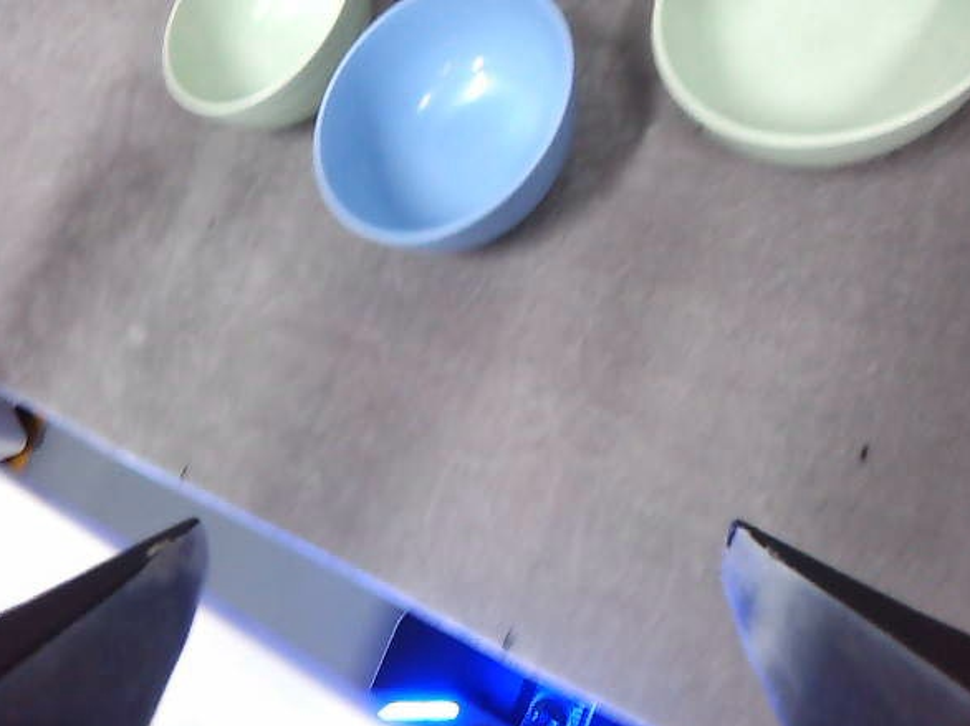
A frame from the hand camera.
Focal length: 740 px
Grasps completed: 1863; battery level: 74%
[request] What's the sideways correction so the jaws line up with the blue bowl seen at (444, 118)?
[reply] It comes to 0.014 metres to the left.
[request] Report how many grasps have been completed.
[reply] 1863 grasps have been completed.
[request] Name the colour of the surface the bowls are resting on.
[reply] Greyish brown
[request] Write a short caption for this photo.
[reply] Bowls on a cloth-covered surface
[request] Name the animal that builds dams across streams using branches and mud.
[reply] The beaver
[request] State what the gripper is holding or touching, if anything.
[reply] The gripper isn't holding or touching anything.
